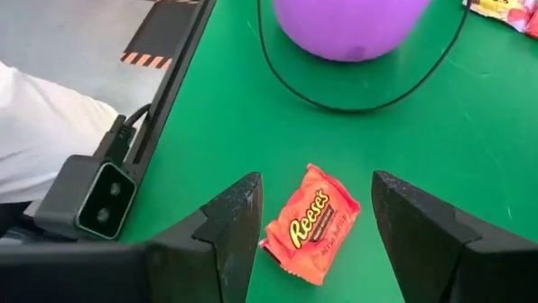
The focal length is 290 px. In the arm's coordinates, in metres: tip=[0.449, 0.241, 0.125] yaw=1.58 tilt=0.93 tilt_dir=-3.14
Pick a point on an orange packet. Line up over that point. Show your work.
Orange packet: at (308, 231)
Where the gripper would land: (302, 249)
Error right in the image ≈ 0.004 m
Error up in the image ≈ 0.011 m
Image right, in the arm's axes = (cos(yaw), sin(yaw)) = (cos(1.58), sin(1.58)) = (-0.009, 1.000)
Image up, in the arm's axes = (-sin(yaw), cos(yaw)) = (-1.000, -0.009)
Move = error right · image right + error up · image up = 0.004 · (-0.009, 1.000) + 0.011 · (-1.000, -0.009) = (-0.011, 0.004) m
Goal = tip + move = (0.449, 0.241) + (-0.011, 0.004) = (0.438, 0.245) m
Length of the move = √((-0.011)² + 0.004²) = 0.012 m
Lined up before the move (within 0.02 m)? 0.012 < 0.02, so yes
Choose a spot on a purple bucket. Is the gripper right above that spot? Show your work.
Purple bucket: at (347, 17)
Where the gripper would land: (302, 249)
Error right in the image ≈ 0.039 m
Error up in the image ≈ 0.167 m
Image right, in the arm's axes = (cos(yaw), sin(yaw)) = (cos(1.58), sin(1.58)) = (-0.009, 1.000)
Image up, in the arm's axes = (-sin(yaw), cos(yaw)) = (-1.000, -0.009)
Move = error right · image right + error up · image up = 0.039 · (-0.009, 1.000) + 0.167 · (-1.000, -0.009) = (-0.167, 0.037) m
Goal = tip + move = (0.449, 0.241) + (-0.167, 0.037) = (0.282, 0.278) m
Length of the move = √((-0.167)² + 0.037²) = 0.171 m
Lined up (within 0.02 m)? 0.171 ≥ 0.02, so no
